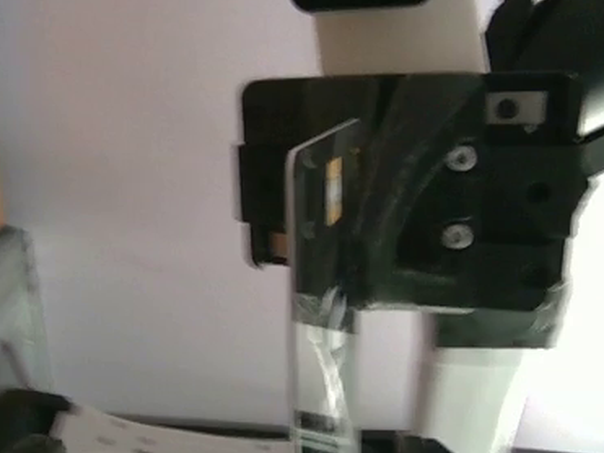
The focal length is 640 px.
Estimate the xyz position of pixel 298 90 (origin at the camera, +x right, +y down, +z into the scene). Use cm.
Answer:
(-0.1, -4.0, 18.9)

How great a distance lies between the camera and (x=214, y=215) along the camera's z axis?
2.344ft

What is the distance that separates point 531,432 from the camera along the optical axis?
843 mm

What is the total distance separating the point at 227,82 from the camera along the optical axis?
648mm

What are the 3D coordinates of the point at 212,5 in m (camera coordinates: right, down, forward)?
(-0.088, -0.213, 0.615)

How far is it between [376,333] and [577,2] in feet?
1.80

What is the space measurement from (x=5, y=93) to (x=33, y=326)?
297mm

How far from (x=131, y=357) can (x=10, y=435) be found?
0.37m

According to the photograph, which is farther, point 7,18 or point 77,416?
point 7,18

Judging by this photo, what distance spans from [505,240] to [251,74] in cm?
49.2

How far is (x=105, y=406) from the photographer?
845mm

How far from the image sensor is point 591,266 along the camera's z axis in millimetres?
739

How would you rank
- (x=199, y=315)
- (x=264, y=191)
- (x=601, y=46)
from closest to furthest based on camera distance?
(x=264, y=191) < (x=601, y=46) < (x=199, y=315)

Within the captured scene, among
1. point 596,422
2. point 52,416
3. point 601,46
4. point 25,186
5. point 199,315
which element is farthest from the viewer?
point 596,422

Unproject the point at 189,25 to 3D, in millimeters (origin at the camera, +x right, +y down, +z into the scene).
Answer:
(-111, -198, 623)

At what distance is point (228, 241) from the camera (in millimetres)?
729

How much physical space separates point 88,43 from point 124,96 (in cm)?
6.4

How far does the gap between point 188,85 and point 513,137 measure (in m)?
0.51

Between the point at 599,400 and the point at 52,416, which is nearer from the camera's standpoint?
the point at 52,416

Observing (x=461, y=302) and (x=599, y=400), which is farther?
(x=599, y=400)

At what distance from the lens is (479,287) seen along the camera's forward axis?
0.624ft

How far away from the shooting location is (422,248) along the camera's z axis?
0.602ft

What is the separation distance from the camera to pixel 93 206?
711 millimetres
